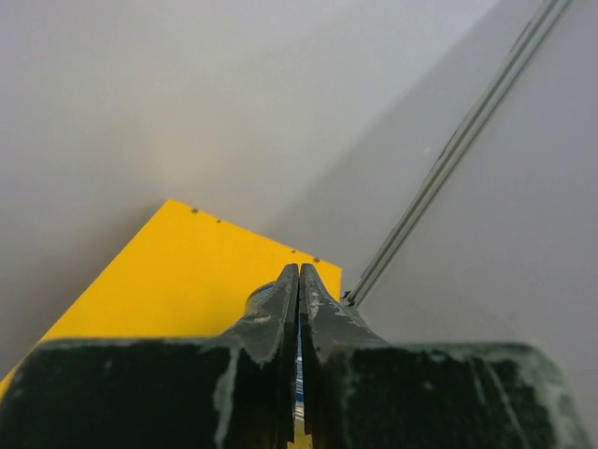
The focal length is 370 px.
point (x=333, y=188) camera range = 61.9 cm
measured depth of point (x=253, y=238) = 45.7 cm
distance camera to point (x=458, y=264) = 75.9 cm
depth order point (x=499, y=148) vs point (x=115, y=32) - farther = Point (x=499, y=148)
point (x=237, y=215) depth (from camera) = 55.2 cm
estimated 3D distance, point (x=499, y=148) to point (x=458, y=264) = 24.5 cm
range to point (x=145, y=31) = 33.9 cm
